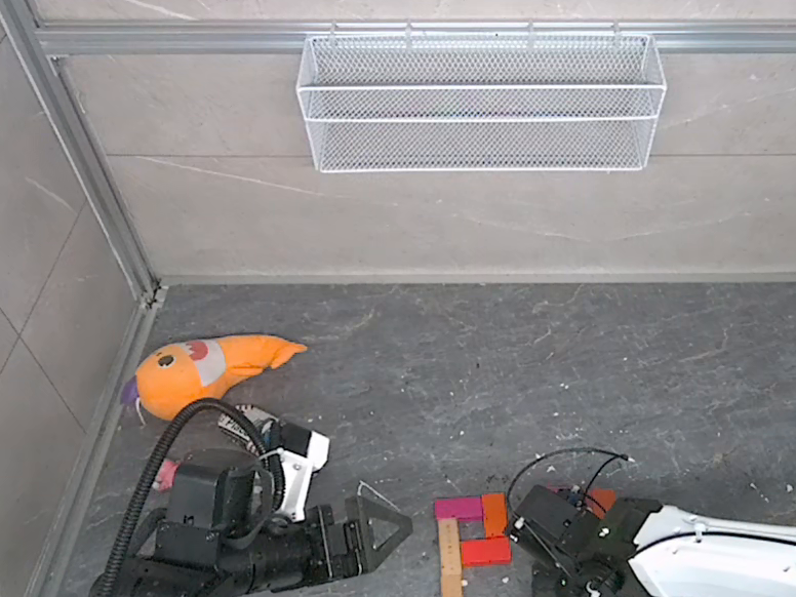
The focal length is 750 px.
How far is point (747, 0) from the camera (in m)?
0.918
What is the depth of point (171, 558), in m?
0.571
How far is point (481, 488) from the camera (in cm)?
98.8
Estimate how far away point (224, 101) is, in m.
1.018
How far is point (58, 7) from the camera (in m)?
0.921
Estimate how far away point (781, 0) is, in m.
0.916
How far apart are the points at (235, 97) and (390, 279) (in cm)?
37.0
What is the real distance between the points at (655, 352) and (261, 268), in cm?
65.9
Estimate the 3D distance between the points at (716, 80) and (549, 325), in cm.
42.0
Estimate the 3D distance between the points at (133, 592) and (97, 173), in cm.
76.0
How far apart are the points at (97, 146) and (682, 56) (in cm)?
82.4
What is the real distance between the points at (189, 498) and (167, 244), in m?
0.757
